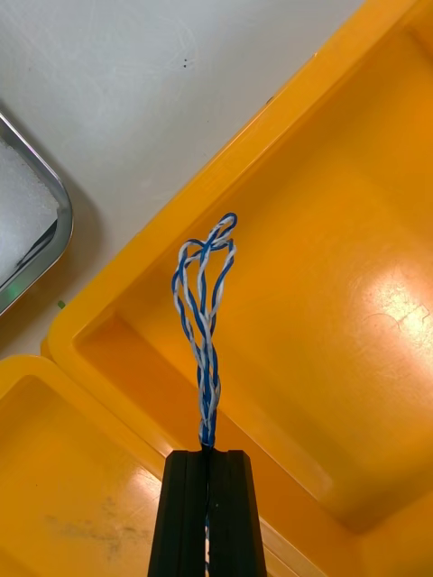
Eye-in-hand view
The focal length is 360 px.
> Between the point at 129,392 and the yellow bin at 343,270, which is further from where the shot was taken?
The yellow bin at 343,270 lies farther out.
> Depth to the point at 50,39, please.
Close to 22.5 centimeters.
> What's the range from the camera to the point at 347,152?
That's 23.5 centimeters.
> Less than 10 centimeters from the camera: is that where the point at 351,286 is? True or false?
false
> the depth at the point at 37,26?
Depth: 22.3 centimeters.
